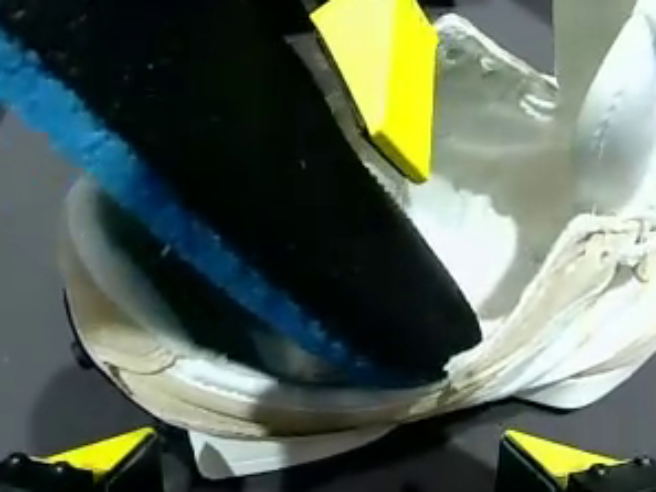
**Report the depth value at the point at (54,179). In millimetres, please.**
241mm

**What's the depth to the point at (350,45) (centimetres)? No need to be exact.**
9cm

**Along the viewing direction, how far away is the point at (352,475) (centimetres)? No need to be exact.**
17cm

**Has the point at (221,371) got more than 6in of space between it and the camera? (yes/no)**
no

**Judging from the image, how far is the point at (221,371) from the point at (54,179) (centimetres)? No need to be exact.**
21cm

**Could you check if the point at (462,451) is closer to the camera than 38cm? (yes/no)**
yes

